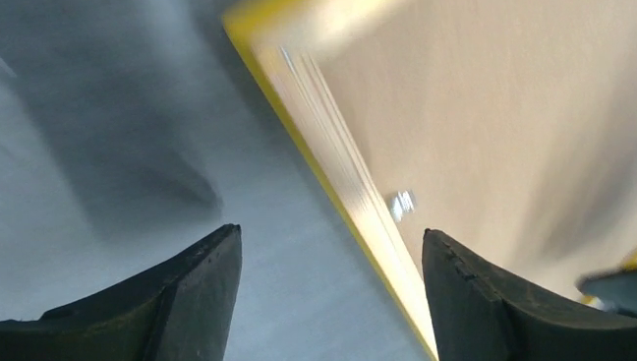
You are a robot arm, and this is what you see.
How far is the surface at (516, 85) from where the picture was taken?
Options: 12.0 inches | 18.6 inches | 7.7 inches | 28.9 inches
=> 7.7 inches
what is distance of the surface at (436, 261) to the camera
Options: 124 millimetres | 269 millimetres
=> 124 millimetres
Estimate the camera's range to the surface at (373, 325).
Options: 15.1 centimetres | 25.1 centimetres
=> 25.1 centimetres
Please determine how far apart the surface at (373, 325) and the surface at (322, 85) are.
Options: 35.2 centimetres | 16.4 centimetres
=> 16.4 centimetres
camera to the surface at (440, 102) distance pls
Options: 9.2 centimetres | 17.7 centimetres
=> 17.7 centimetres
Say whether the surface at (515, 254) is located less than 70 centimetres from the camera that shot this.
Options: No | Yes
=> Yes
